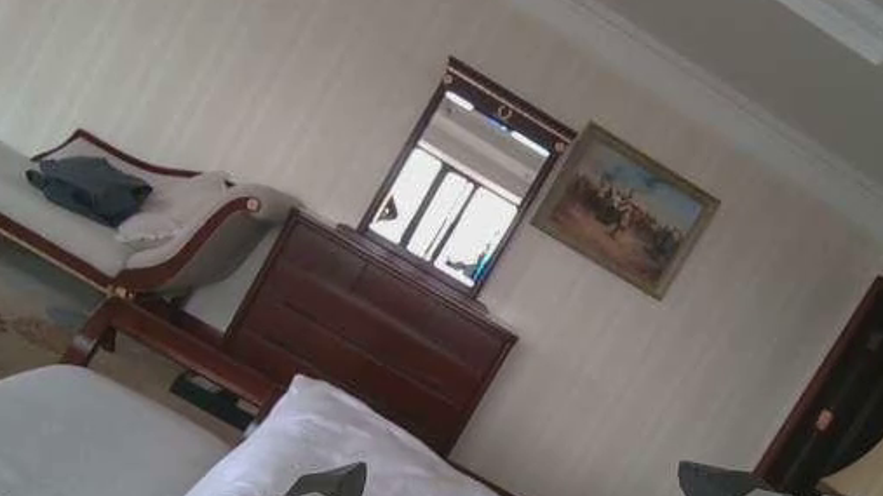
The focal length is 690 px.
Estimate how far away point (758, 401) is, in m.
3.726
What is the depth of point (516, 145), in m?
3.468
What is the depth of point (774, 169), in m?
3.597
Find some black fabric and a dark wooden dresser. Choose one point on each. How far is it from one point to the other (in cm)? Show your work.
Black fabric: at (87, 187), depth ≈ 285.7 cm
Dark wooden dresser: at (335, 310), depth ≈ 307.0 cm
Offset across the image ≈ 112.2 cm
Depth offset = 307.0 − 285.7 = 21.3 cm
Total distance = √(offset across the image² + depth offset²) = √(112.2² + 21.3²) = 114.2 cm
